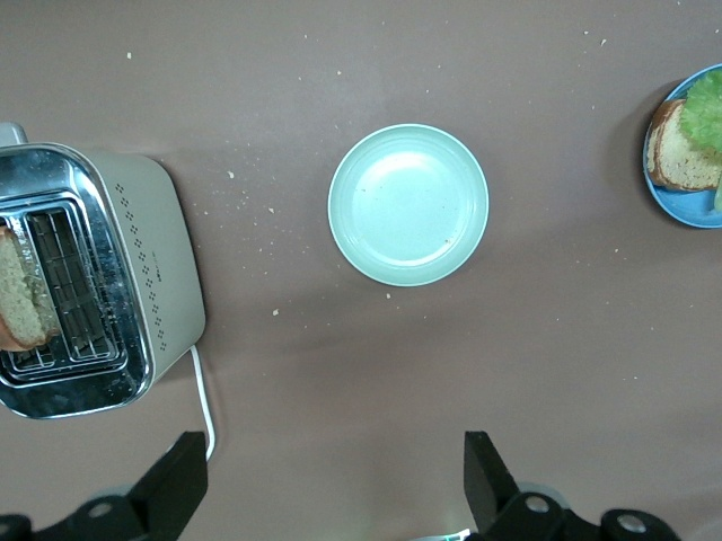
Q1. Which sideways error, right or left from the camera's view, does the gripper have when the toaster is the reference? Answer in JSON.
A1. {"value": "right"}

Q2. Is the toaster lost if only the left half of the frame is kept? Answer in JSON.
A2. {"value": "no"}

